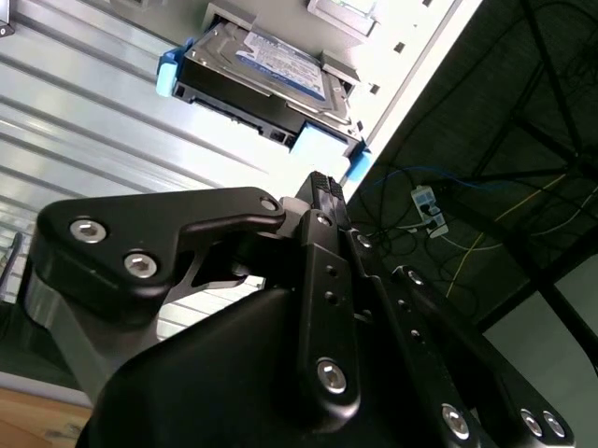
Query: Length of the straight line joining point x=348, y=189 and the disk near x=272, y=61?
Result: 18.8 centimeters
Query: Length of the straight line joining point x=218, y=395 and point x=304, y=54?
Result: 28.9 centimeters
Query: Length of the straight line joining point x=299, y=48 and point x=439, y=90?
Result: 97.7 centimeters
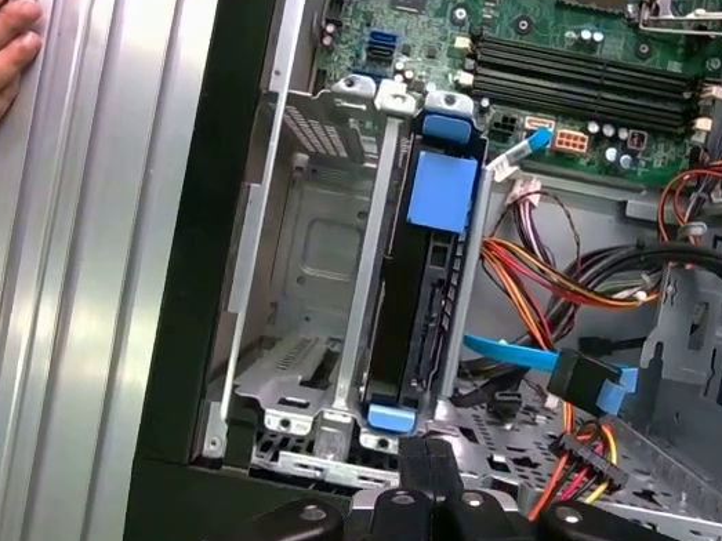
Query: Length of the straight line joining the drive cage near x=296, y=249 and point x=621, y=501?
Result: 23.2 centimeters
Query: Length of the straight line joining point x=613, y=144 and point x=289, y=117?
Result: 20.5 centimeters
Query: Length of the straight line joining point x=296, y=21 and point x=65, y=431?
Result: 31.7 centimeters
